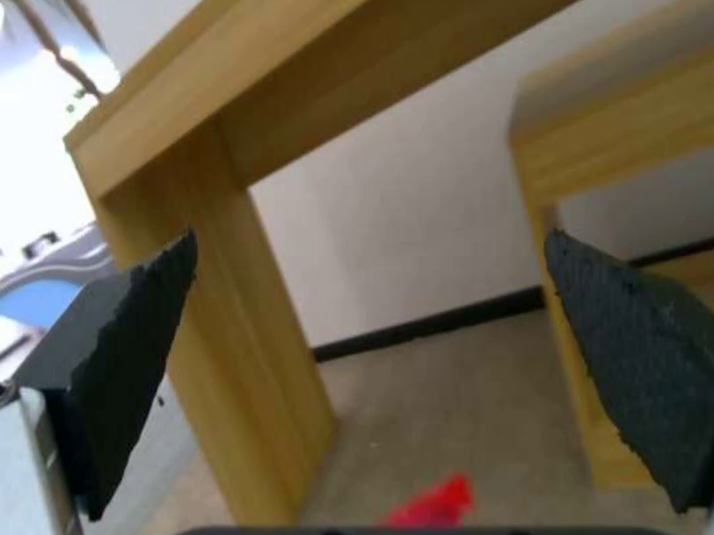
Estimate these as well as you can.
Say the depth of pixel x=458, y=230.
[A] 117.2 centimetres [B] 62.3 centimetres [C] 220.4 centimetres [D] 33.2 centimetres
Answer: A
Tell me if pixel x=475, y=3 is farther away than pixel x=420, y=190.
[A] Yes [B] No
Answer: B
Is pixel x=513, y=400 in excess of 63 centimetres from the lens?
[A] No [B] Yes
Answer: B
At what distance from the camera does pixel x=680, y=219 appear?
[A] 97.1 centimetres [B] 185.6 centimetres
Answer: A
